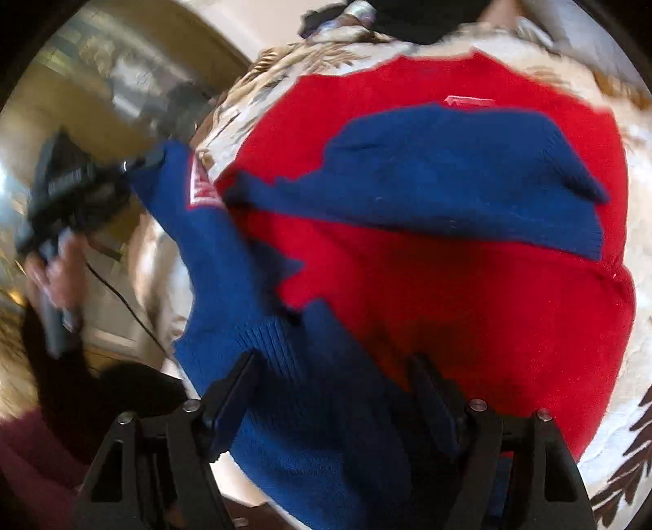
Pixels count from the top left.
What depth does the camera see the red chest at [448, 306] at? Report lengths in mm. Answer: around 105 mm
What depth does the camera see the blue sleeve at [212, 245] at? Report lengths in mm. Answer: around 145 mm
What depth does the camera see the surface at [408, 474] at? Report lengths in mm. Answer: around 84 mm
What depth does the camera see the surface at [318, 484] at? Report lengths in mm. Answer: around 88 mm
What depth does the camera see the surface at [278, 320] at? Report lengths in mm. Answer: around 127 mm
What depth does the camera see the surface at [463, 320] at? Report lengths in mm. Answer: around 99 mm
